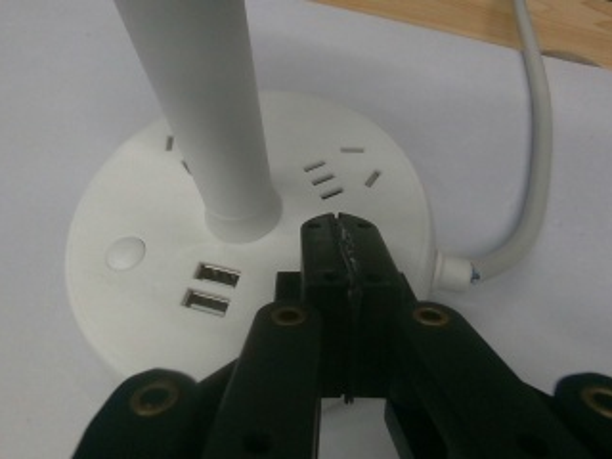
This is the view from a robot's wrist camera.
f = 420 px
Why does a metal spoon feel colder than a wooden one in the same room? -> Metal conducts heat away from the skin faster than wood does.
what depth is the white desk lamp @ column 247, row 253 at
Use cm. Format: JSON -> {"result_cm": 12.3}
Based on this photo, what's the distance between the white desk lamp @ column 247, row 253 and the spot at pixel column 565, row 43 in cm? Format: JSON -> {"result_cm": 23.9}
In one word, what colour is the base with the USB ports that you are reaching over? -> White
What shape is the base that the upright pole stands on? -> The base is round, like a flat disc.
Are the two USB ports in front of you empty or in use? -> Both empty
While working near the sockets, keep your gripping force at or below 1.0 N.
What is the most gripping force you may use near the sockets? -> You may use at most 1.0 N of gripping force.
